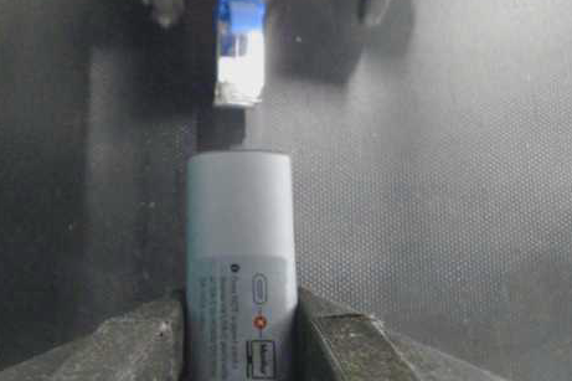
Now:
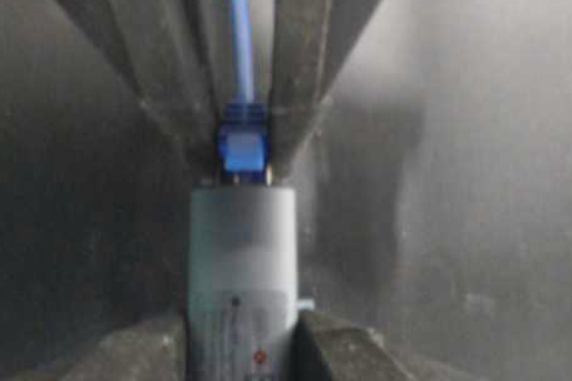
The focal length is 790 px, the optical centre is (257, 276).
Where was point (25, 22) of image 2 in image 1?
out of view
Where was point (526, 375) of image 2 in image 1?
[550, 279]
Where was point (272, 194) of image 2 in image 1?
moved
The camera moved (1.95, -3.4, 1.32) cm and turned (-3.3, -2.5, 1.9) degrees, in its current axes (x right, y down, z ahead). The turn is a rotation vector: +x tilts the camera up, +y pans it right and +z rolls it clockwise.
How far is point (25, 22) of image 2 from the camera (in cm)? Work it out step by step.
Match in image 1: out of view, so can't triangulate
Depth ~ 17.3 cm
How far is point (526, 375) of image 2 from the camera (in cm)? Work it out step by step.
Match in image 1: (550, 279)
Lens distortion: small
Without the rotation = (550, 279) rotated by (3.3, 2.5, -1.9) degrees = (590, 223)
Shift in y = 223 - 375 = -152 px
Pixels from centre = 223 - 276 = -53 px
Depth = (focal length * move down - pixels from centre * move ahead) / shift = (790 * (-3.4) - (-53) * 1.32) / (-152) = (-2686 - (-69.96)) / (-152) = -2616.04 / (-152) = 17.2 cm
